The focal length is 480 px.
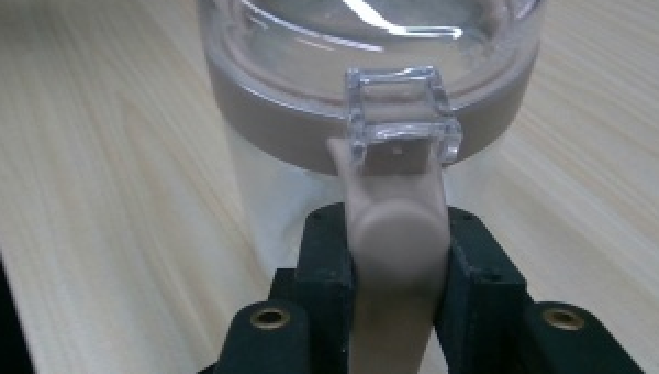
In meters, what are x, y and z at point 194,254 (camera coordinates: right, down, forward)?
(-0.051, 0.025, 0.181)

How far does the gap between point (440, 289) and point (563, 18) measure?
261mm

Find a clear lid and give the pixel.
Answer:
[372, 16]

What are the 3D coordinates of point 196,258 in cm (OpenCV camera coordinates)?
(-5.0, 2.7, 18.0)

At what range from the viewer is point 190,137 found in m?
0.222

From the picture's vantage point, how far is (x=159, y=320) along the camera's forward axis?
0.538 ft

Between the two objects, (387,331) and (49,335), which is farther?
(49,335)

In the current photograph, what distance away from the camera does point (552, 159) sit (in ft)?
0.689

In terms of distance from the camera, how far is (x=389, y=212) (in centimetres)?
7.9

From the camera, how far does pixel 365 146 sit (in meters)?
0.081

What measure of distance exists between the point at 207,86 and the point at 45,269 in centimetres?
11.4

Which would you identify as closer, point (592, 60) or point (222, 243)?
point (222, 243)

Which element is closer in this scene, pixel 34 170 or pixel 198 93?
pixel 34 170

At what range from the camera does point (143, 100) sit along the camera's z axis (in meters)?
0.240

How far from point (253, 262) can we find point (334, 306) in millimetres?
109

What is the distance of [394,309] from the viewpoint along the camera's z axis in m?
0.087

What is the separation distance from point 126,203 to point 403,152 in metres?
0.151

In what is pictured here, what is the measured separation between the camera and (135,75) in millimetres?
252
